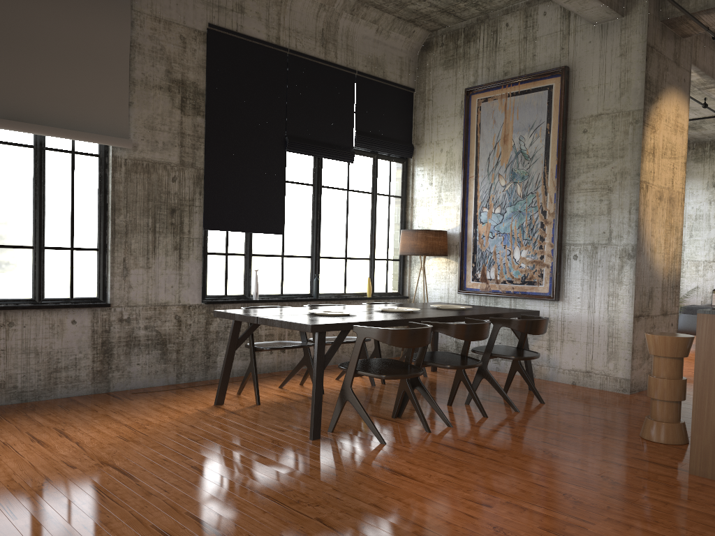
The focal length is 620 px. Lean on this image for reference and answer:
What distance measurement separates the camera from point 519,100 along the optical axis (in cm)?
871

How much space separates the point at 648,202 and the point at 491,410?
3.44 m

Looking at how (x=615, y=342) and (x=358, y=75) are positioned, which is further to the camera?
(x=358, y=75)

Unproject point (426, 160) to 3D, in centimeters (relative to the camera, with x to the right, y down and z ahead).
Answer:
(112, -207, 1004)

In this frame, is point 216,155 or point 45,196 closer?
point 45,196

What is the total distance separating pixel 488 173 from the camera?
910cm

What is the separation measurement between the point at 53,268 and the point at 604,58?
23.1 feet

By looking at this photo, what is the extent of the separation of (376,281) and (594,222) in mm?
3447

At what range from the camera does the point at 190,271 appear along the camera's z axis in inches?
298

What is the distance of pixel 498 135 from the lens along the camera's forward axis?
29.4 feet

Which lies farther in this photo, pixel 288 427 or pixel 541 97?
pixel 541 97

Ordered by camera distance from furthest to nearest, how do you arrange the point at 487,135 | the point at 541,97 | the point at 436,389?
the point at 487,135, the point at 541,97, the point at 436,389

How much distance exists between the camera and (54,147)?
257 inches

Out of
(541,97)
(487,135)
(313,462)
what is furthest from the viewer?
(487,135)

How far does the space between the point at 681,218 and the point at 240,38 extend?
252 inches

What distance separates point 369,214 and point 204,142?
3.03 m

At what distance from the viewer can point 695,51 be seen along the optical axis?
9393 mm

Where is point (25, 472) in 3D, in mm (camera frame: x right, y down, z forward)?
(-2325, 1295, 4334)

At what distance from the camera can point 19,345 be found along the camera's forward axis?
6299 mm

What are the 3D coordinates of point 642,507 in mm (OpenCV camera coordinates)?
(1858, 1432, 4031)

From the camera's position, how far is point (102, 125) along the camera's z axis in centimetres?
670

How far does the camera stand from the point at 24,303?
637cm

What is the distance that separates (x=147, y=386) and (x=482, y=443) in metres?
4.02
